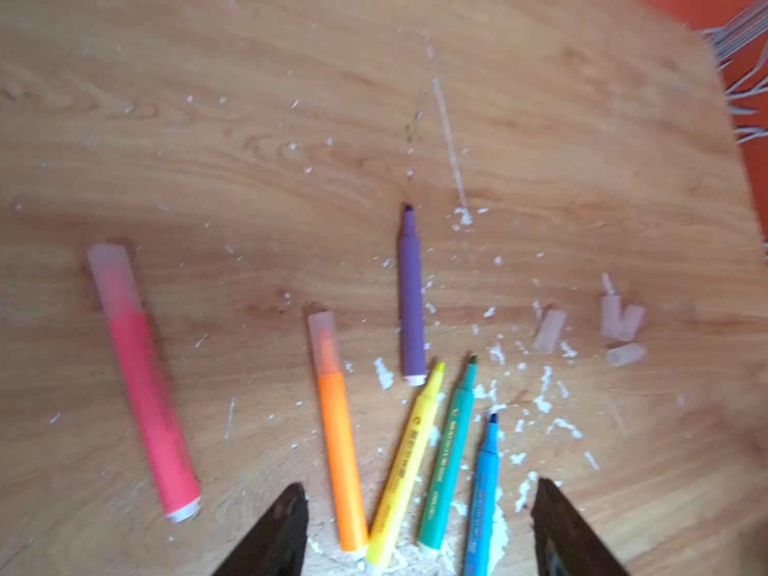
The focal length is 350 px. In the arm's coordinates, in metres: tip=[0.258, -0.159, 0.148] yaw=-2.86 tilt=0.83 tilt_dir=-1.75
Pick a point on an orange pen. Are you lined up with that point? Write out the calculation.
Orange pen: pixel (336, 432)
Where the gripper would land, going straight down: (316, 446)
Offset right in the picture ~ 0.009 m
Offset up in the picture ~ 0.009 m
Picture right, in the arm's axes = (cos(yaw), sin(yaw)) = (cos(-2.86), sin(-2.86)) = (-0.961, -0.278)
Picture up, in the arm's axes = (-sin(yaw), cos(yaw)) = (0.278, -0.961)
Move = offset right * picture right + offset up * picture up = 0.009 * (-0.961, -0.278) + 0.009 * (0.278, -0.961) = (-0.006, -0.011) m
Target = tip + move = (0.258, -0.159) + (-0.006, -0.011) = (0.252, -0.170) m
Distance to move = sqrt((-0.006)**2 + (-0.011)**2) = 0.013 m
Lined up (within 0.02 m)? 0.013 < 0.02, so yes
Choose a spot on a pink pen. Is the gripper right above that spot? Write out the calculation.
Pink pen: pixel (145, 378)
Where the gripper would land, going straight down: (316, 446)
Offset right in the picture ~ -0.088 m
Offset up in the picture ~ 0.036 m
Picture right, in the arm's axes = (cos(yaw), sin(yaw)) = (cos(-2.86), sin(-2.86)) = (-0.961, -0.278)
Picture up, in the arm's axes = (-sin(yaw), cos(yaw)) = (0.278, -0.961)
Move = offset right * picture right + offset up * picture up = -0.088 * (-0.961, -0.278) + 0.036 * (0.278, -0.961) = (0.095, -0.010) m
Target = tip + move = (0.258, -0.159) + (0.095, -0.010) = (0.353, -0.169) m
Distance to move = sqrt(0.095**2 + (-0.010)**2) = 0.096 m
Lined up (within 0.02 m)? 0.096 >= 0.02, so no
